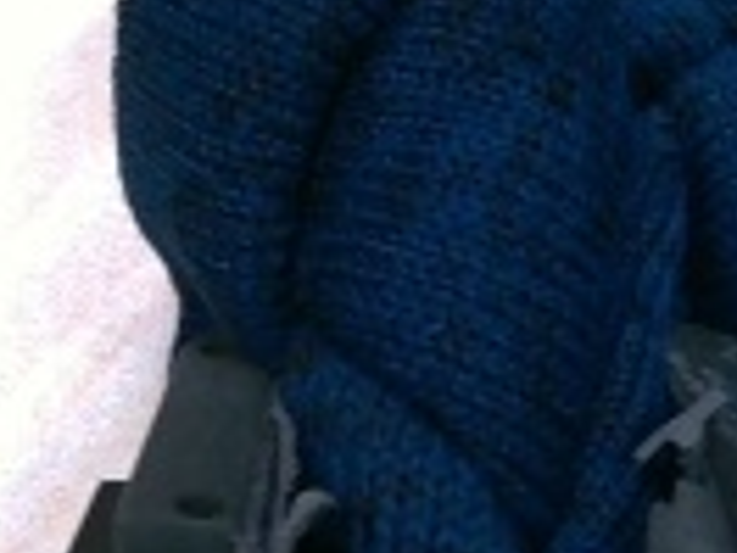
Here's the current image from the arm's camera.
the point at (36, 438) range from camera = 11cm
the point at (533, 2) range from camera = 10cm
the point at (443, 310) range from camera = 8cm
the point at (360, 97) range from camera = 10cm
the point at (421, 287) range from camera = 9cm
